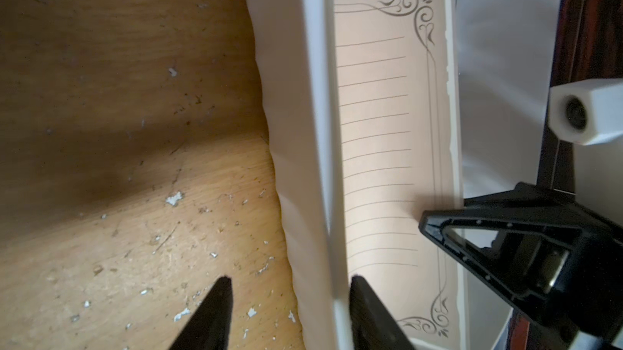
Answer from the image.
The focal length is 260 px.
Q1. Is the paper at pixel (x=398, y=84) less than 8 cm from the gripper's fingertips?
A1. no

